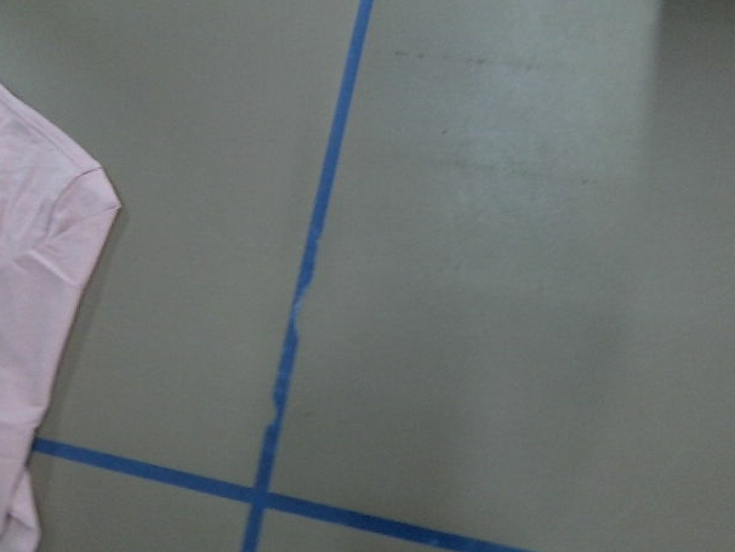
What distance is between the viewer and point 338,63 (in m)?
0.417

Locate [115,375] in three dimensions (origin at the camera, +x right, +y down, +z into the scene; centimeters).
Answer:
(-17.5, 6.9, 39.1)

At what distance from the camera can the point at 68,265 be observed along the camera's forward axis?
1.337 ft

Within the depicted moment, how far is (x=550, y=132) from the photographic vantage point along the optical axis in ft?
1.272

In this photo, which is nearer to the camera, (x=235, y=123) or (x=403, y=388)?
(x=403, y=388)

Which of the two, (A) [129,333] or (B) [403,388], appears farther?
(A) [129,333]

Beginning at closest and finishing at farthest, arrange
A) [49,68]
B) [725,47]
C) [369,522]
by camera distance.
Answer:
[369,522] → [725,47] → [49,68]

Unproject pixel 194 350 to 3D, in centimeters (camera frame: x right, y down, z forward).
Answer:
(-11.9, 5.1, 38.7)

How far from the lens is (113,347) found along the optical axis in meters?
0.395

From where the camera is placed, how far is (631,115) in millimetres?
383

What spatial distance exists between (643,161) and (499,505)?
0.243 metres

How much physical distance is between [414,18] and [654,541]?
38.4 cm

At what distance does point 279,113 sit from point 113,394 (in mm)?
233

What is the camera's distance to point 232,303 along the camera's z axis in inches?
15.38

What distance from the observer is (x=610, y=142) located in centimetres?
38.1

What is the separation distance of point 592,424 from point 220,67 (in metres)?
0.366

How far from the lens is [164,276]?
401 mm

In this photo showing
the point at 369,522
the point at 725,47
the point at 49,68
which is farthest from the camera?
the point at 49,68

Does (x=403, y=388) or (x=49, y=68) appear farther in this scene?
(x=49, y=68)

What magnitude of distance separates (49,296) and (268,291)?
163 millimetres

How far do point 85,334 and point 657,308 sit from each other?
0.389 meters

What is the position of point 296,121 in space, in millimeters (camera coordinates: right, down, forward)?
(-52, -114, 412)

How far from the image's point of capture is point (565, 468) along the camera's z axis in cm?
34.5
